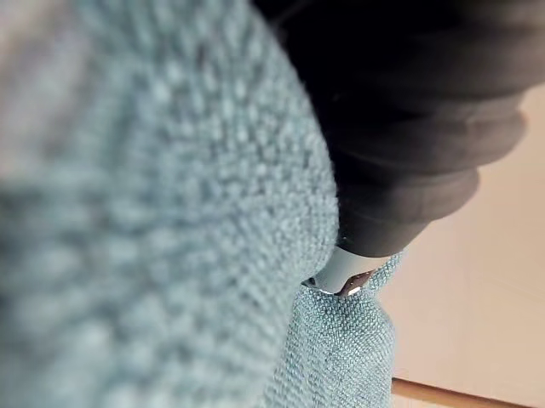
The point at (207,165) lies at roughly 2.6 in from the camera.
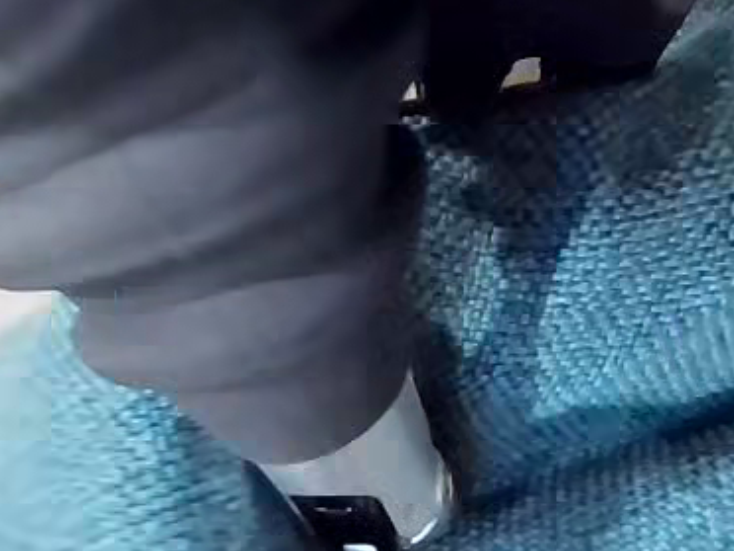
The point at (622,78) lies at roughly 3.4 in from the camera.
